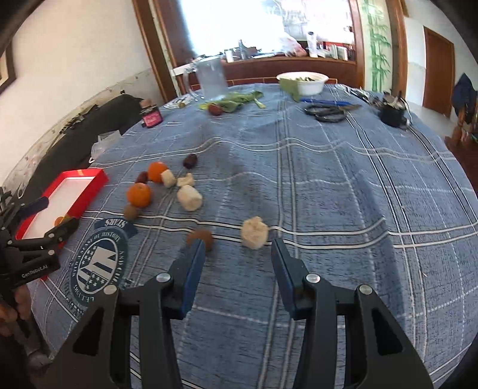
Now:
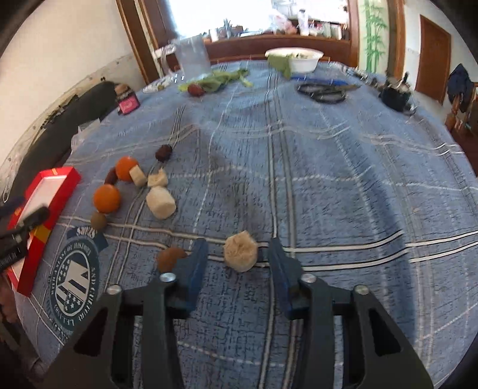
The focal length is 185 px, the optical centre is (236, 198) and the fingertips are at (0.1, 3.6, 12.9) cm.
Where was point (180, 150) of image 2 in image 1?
[204, 160]
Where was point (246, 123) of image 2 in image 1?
[260, 139]
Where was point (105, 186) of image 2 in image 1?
[139, 185]
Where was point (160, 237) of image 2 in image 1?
[188, 224]
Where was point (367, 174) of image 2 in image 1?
[358, 178]
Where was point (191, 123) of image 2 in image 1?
[213, 137]
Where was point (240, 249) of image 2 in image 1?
[254, 229]
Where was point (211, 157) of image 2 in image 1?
[230, 165]
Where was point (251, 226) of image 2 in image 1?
[263, 216]
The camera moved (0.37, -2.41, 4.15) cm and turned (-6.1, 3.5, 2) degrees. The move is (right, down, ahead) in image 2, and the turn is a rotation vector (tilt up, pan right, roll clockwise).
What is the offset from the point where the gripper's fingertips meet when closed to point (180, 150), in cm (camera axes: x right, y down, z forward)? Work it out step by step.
Match in image 1: (204, 160)
Lens distortion: too large to triangulate
Depth by eye: about 22.4 cm
Right of the camera: about -7.1 cm
Down from the camera: about -6.1 cm
From the fingertips = (right, down, depth) - fingertips = (-7.1, -6.1, 22.4) - (0.1, 3.6, 12.9) = (-7.2, -9.7, 9.5) cm
Between the fingers? no
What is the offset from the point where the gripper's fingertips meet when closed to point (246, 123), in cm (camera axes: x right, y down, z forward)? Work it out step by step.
Match in image 1: (260, 139)
Lens distortion: small
With the camera's turn undone = (260, 139) rotated by (6.1, -3.5, -2) degrees = (247, 116)
Disparity in y = 116 - 123 = -7 px, too small to triangulate
Depth by eye: about 23.5 cm
Right of the camera: about 1.4 cm
Down from the camera: about -10.1 cm
From the fingertips = (right, down, depth) - fingertips = (1.4, -10.1, 23.5) - (0.1, 3.6, 12.9) = (1.3, -13.7, 10.6) cm
Between the fingers? no
